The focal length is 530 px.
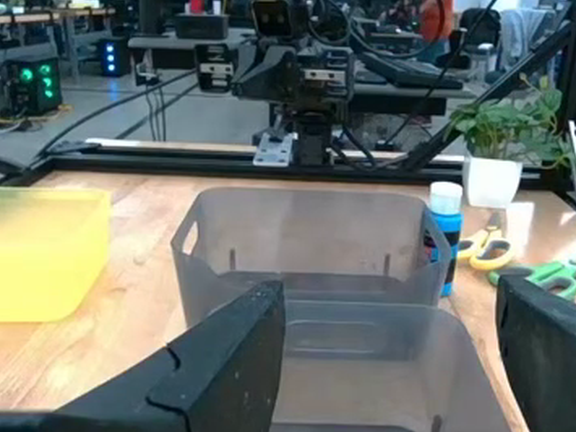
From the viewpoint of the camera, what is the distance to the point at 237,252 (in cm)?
51.0

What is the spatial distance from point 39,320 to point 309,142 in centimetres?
43.6

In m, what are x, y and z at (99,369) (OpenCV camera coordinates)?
(-0.128, 0.105, 0.377)

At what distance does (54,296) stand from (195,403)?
1.270 feet

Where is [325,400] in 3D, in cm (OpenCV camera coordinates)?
(2.4, 11.5, 33.0)

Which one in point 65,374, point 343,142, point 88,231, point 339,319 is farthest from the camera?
point 343,142

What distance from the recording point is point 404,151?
34.96 inches

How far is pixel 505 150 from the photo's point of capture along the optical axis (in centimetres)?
63.9

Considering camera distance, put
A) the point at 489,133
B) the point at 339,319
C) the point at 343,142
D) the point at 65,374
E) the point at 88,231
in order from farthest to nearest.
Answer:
the point at 343,142, the point at 489,133, the point at 88,231, the point at 65,374, the point at 339,319

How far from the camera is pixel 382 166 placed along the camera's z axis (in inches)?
29.86

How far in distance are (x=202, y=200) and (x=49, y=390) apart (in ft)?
0.636

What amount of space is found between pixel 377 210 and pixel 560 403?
393mm

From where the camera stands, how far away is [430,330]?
0.297 m

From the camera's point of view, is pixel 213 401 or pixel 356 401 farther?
pixel 356 401

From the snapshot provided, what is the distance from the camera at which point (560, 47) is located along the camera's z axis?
0.664 meters

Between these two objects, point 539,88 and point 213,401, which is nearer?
point 213,401

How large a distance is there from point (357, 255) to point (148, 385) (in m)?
0.432

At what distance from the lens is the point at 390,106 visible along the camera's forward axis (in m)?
1.199

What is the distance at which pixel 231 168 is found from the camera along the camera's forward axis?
0.765m

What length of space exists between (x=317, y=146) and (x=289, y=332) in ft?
1.552

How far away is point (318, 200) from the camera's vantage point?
491 millimetres

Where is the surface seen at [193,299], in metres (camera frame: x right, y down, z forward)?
(-0.060, 0.054, 0.351)

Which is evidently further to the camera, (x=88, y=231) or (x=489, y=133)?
(x=489, y=133)
